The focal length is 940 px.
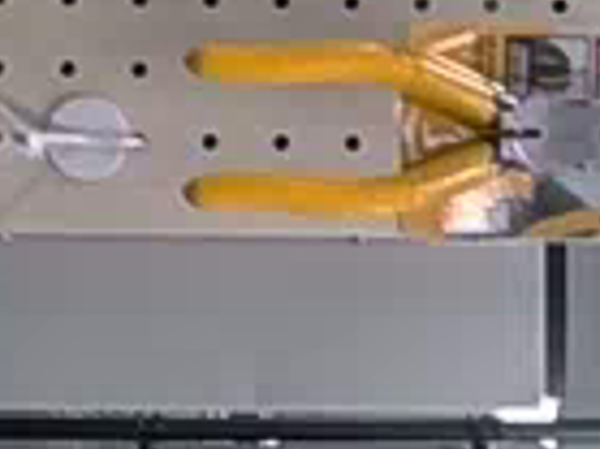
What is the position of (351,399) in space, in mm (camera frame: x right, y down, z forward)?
(21, 75, 418)

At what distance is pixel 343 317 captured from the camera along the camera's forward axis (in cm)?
41.5

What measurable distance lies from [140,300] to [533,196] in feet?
0.566

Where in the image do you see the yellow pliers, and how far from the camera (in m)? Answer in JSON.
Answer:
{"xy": [343, 66], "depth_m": 0.291}

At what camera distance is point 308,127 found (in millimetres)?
382

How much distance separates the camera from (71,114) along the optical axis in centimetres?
36.6

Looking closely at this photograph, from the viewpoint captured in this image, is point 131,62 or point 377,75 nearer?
point 377,75

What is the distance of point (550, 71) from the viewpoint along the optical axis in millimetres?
313

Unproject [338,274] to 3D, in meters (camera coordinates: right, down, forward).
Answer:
(0.015, 0.021, 0.413)

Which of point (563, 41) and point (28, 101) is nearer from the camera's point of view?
point (563, 41)

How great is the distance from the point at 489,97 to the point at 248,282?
14.9 cm

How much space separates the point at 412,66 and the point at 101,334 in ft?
0.617

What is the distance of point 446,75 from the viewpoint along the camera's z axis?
0.297m

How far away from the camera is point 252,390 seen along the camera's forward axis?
412 mm

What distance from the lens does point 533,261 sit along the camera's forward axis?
42.8 centimetres

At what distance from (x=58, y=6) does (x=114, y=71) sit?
0.115 ft

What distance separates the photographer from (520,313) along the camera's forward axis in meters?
0.428

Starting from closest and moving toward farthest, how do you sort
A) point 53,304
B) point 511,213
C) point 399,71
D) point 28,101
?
1. point 399,71
2. point 511,213
3. point 28,101
4. point 53,304
